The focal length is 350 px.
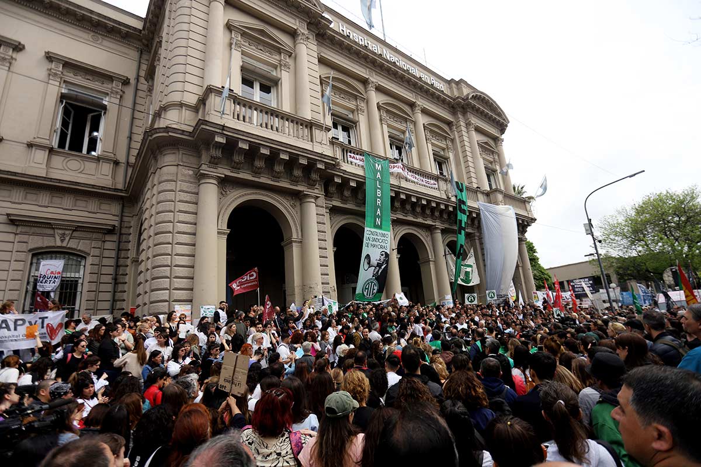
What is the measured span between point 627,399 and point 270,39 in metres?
17.0

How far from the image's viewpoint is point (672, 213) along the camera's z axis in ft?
113

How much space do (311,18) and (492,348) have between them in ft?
54.1

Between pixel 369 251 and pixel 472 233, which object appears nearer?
pixel 369 251

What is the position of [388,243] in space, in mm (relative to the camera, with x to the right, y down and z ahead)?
(1648, 422, 15297)

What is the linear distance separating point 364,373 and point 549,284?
5463cm

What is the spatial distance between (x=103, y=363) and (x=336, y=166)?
10648mm

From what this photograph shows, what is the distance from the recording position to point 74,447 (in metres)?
1.58

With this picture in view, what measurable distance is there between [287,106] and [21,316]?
35.8 ft

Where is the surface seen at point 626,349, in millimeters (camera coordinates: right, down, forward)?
(2942, 1242, 3727)

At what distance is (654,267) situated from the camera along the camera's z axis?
1362 inches

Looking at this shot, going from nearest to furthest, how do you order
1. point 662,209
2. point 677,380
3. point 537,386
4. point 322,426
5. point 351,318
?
point 677,380
point 322,426
point 537,386
point 351,318
point 662,209

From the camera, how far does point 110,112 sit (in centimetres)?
1560

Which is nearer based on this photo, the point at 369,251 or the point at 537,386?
the point at 537,386

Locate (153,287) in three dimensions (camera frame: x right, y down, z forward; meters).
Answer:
(-5.71, 1.57, 10.16)

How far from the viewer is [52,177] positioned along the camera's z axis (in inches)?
525

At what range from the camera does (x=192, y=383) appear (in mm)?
4168

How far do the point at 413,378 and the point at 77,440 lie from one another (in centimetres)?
246

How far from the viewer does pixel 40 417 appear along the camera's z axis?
2.88m

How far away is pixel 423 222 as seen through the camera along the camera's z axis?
19.0 m

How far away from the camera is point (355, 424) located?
3139 millimetres

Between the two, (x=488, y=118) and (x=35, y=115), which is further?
(x=488, y=118)

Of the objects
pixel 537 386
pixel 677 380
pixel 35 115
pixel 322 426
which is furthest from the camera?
pixel 35 115
